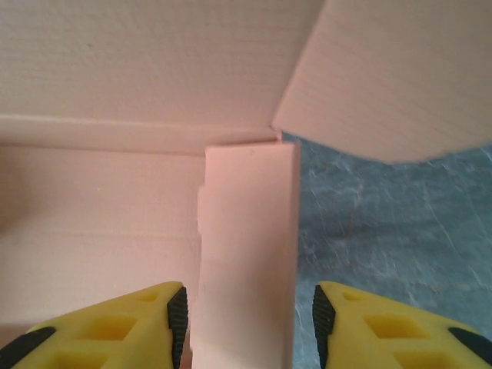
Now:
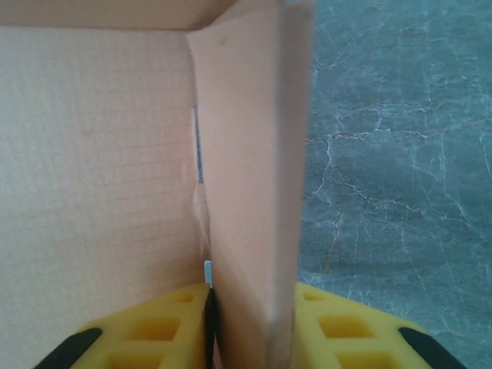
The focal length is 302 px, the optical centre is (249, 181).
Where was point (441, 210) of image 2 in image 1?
[467, 161]
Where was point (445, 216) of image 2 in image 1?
[472, 167]
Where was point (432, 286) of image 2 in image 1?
[460, 241]
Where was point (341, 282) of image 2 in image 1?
[365, 245]
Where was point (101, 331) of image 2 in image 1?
on the gripper
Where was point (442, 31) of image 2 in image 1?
out of view
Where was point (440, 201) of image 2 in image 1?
[464, 152]
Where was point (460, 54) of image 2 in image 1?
out of view
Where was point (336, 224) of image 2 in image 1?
[356, 189]
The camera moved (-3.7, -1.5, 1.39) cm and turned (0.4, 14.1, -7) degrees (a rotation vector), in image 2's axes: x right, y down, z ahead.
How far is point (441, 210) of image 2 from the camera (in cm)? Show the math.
Match in image 1: (467, 161)
Lens distortion: small
With the camera's turn undone = (467, 161) rotated by (-0.4, -14.1, 7) degrees = (370, 185)
Disparity in x = 370 - 441 = -71 px
Pixels from centre = 370 - 249 = 121 px
Depth = (focal length * move right - pixels from centre * move ahead) / disparity = (302 * (-3.7) - 121 * 1.39) / (-71) = (-1117.4 - 168.19) / (-71) = -1285.59 / (-71) = 18.1 cm
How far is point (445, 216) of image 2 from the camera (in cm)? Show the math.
Match in image 1: (472, 167)
Lens distortion: small
With the camera's turn undone = (472, 167) rotated by (-0.4, -14.1, 7) degrees = (373, 190)
Disparity in x = 373 - 445 = -72 px
Pixels from centre = 373 - 249 = 124 px
Depth = (focal length * move right - pixels from centre * move ahead) / disparity = (302 * (-3.7) - 124 * 1.39) / (-72) = (-1117.4 - 172.36) / (-72) = -1289.76 / (-72) = 17.9 cm
